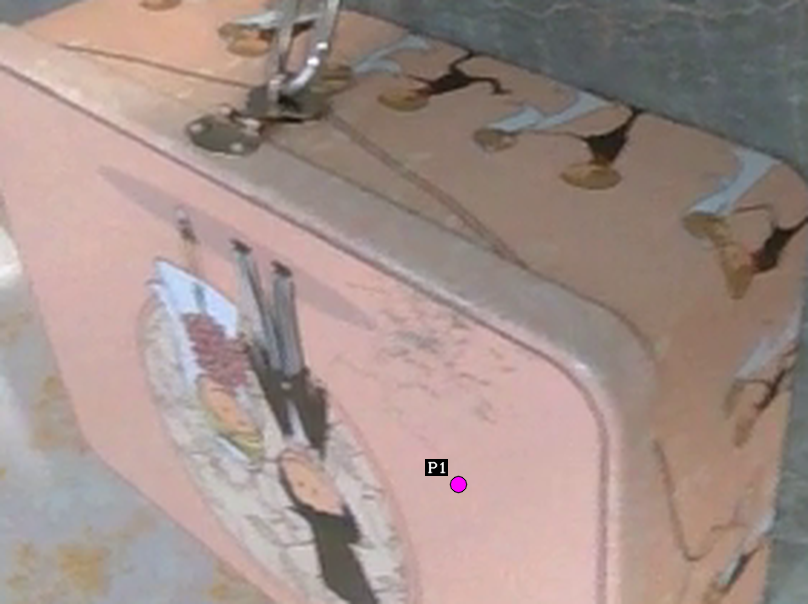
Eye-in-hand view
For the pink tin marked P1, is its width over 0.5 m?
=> no
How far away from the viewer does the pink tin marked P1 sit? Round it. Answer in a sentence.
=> The pink tin marked P1 appears at a camera distance of 0.26 m.
